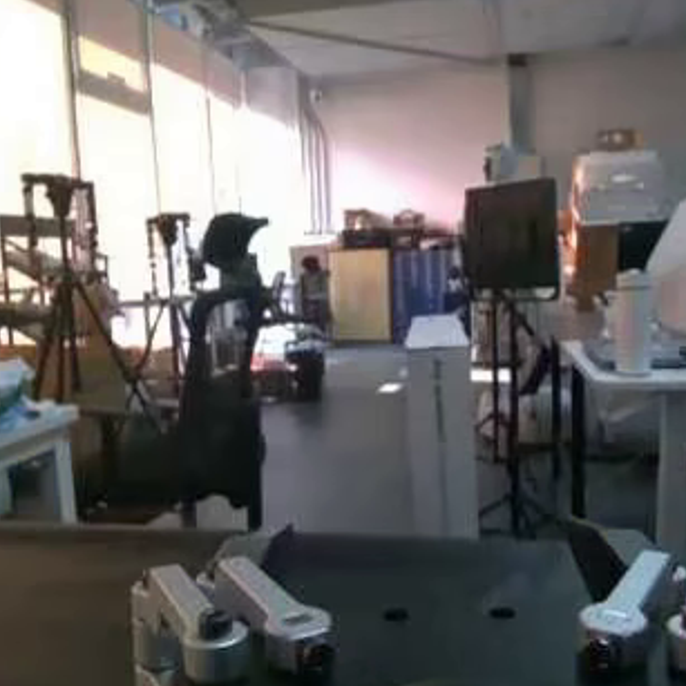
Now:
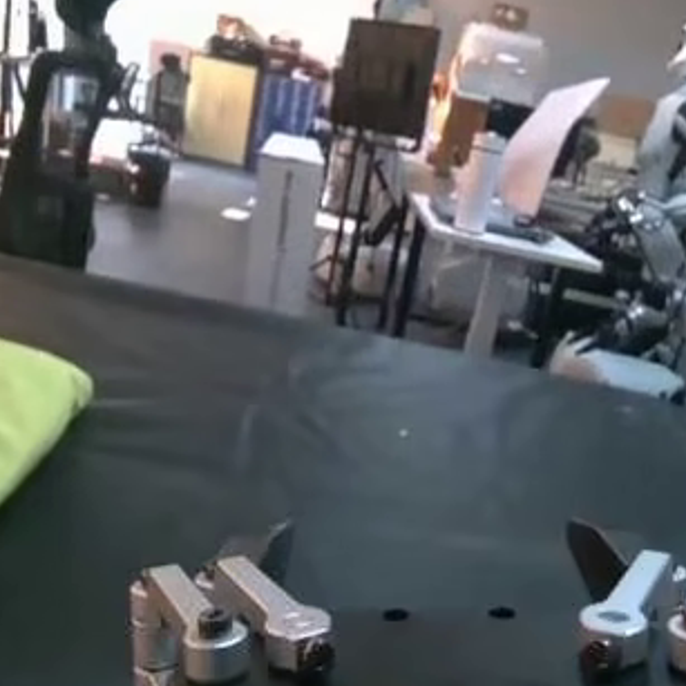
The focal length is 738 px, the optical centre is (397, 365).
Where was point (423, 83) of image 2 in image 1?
[547, 231]
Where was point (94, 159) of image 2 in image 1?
[257, 367]
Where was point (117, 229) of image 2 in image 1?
[285, 428]
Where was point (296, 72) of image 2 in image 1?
[423, 243]
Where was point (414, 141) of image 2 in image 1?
[552, 289]
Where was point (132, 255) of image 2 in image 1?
[302, 452]
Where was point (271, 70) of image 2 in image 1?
[400, 247]
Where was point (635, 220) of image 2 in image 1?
out of view
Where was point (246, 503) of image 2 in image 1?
out of view
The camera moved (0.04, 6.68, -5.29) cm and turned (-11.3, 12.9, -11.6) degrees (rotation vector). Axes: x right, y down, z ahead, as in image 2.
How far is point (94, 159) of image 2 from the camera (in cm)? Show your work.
In image 1: (257, 367)
Lens distortion: small
With the camera's turn undone = (257, 367) rotated by (11.3, -12.9, 11.6) degrees = (87, 165)
Parallax in x = 87 − 94 = -7 px, too small to triangulate
Estimated depth ≈ 492.0 cm
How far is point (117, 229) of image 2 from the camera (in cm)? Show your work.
In image 1: (285, 428)
Lens distortion: small
With the camera's turn undone = (285, 428) rotated by (11.3, -12.9, 11.6) degrees = (109, 238)
Parallax in y = 238 − 229 = 9 px, too small to triangulate
Estimated depth ≈ 427.3 cm
